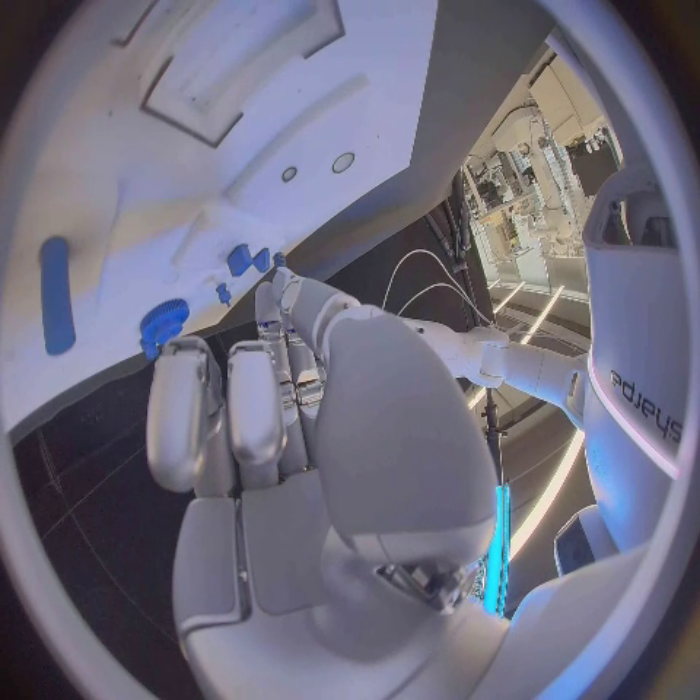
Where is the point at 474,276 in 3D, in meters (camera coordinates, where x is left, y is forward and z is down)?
(-0.906, 1.147, -0.401)

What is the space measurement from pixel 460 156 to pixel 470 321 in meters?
0.46

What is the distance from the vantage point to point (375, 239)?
52.2 centimetres

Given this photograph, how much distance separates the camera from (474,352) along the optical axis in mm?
363

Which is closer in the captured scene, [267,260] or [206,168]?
[206,168]

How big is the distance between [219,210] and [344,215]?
187 millimetres

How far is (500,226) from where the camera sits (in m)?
2.33

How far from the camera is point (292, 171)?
0.12 meters

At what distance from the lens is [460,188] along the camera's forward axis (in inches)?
18.62

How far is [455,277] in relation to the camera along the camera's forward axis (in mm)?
622

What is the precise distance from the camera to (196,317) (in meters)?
0.24

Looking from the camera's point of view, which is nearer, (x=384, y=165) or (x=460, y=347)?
(x=384, y=165)

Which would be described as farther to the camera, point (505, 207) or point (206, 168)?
point (505, 207)

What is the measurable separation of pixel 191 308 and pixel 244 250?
0.12 meters

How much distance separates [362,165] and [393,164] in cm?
5.4

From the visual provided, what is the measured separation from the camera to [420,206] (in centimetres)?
43.5

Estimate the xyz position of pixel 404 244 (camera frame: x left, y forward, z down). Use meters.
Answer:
(-0.209, 0.616, -0.285)

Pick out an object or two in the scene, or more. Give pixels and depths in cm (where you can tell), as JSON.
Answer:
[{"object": "gear", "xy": [164, 320]}, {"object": "blue cylinder", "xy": [57, 296]}, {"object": "pegs", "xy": [239, 261], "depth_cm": 16.6}]
